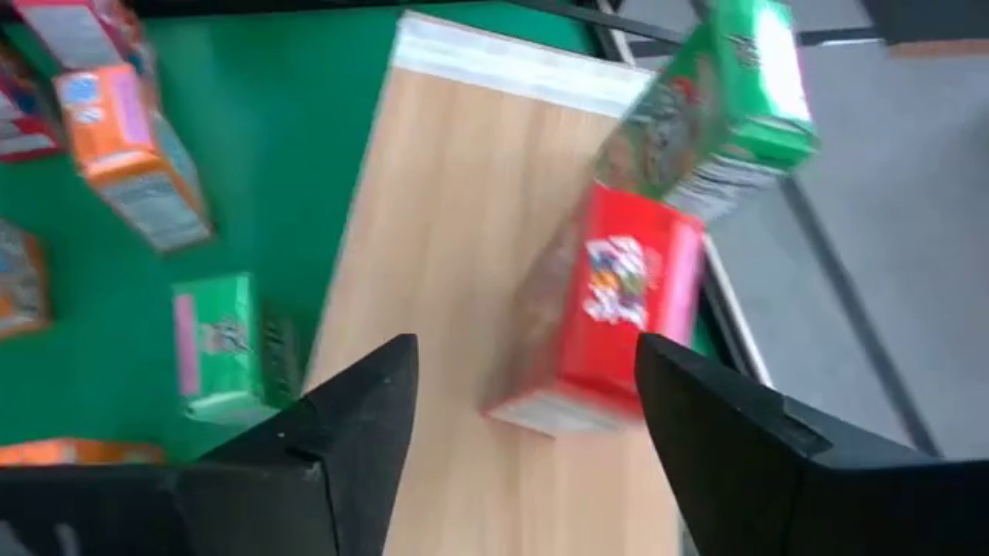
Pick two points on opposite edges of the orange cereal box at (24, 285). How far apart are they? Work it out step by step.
Physical size ≈ 7.3 cm
Edges: (24, 233), (24, 331)
Size in the image = 331 − 233 = 98 px
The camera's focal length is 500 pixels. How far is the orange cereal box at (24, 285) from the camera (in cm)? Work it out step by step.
Distance = focal length × physical size / size in the image = 500 × 7.3 / 98 = 37.2 cm
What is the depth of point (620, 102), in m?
0.34
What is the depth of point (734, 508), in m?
0.07
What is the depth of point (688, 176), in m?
0.21
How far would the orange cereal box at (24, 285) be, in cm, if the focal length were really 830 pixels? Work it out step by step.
Distance = focal length × physical size / size in the image = 830 × 7.3 / 98 = 61.8 cm
